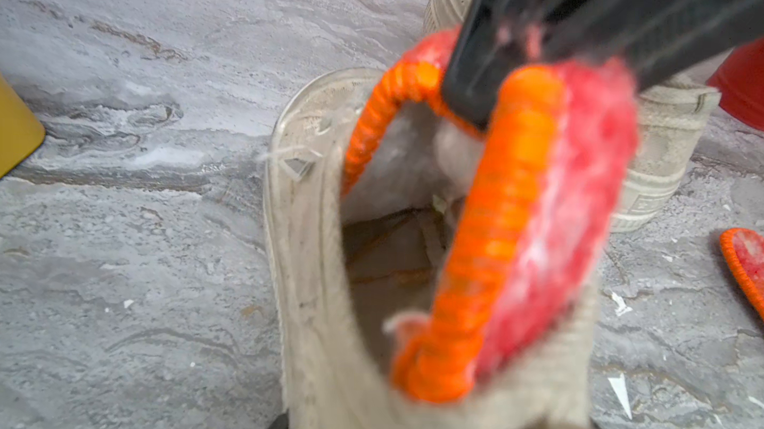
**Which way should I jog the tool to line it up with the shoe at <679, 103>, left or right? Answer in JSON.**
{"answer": "right"}

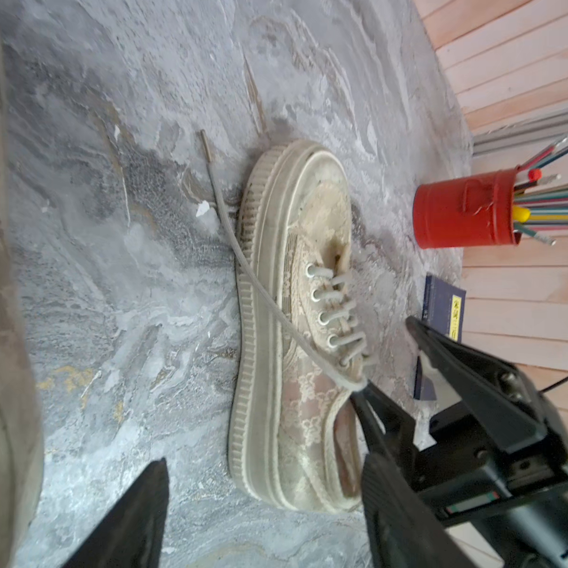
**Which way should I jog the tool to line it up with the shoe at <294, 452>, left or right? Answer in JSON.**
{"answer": "right"}

